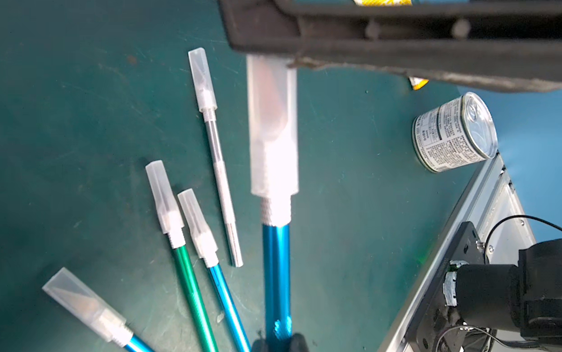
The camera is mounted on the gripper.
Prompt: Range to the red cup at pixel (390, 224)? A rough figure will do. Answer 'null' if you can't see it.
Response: null

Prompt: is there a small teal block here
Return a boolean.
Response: False

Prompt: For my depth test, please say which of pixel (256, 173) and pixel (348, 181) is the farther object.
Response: Pixel (348, 181)

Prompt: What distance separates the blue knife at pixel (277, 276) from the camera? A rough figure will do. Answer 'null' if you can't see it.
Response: 8 cm

